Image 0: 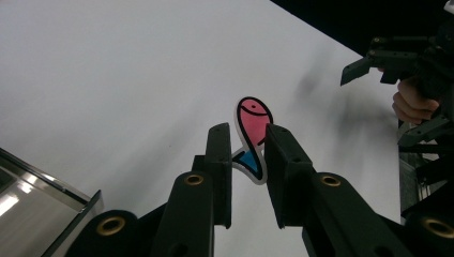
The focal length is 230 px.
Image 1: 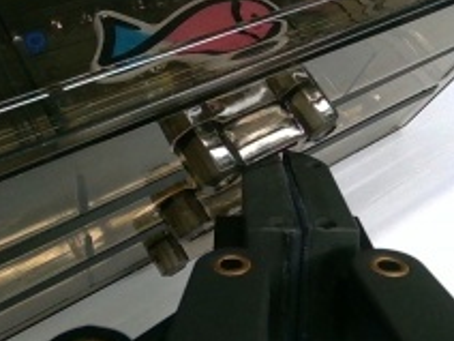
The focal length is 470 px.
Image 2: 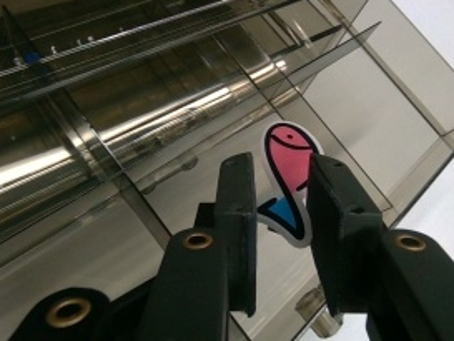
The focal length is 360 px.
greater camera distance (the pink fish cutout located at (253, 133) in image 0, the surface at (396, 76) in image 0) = the surface at (396, 76) in image 0
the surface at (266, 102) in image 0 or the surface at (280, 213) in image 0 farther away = the surface at (266, 102) in image 0
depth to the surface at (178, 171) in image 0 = 21 centimeters
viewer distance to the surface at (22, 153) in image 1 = 7 centimeters
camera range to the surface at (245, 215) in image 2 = 8 centimeters
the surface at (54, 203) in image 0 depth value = 17 centimeters
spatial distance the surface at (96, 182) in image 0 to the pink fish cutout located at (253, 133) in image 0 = 15 centimeters
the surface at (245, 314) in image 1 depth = 6 centimeters
